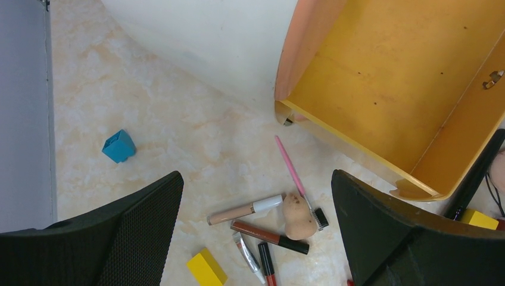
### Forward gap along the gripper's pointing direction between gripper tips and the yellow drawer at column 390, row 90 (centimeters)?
11.1 centimeters

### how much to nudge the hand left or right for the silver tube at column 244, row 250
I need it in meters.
left 0.016 meters

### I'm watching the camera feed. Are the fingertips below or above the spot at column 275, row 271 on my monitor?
above

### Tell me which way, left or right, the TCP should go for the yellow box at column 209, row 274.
left

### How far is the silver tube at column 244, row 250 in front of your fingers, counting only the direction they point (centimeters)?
2.6 centimeters

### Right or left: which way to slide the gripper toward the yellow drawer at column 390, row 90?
right

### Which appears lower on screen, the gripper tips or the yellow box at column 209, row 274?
the yellow box at column 209, row 274

